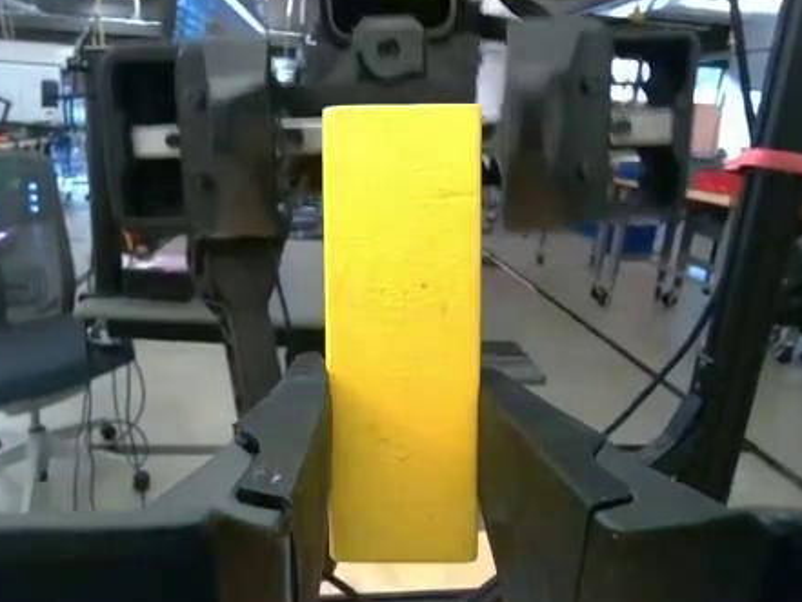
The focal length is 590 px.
The yellow block is approximately 0.9 inches in width.
A ruler laid along the yellow block would read about 2.9 inches.
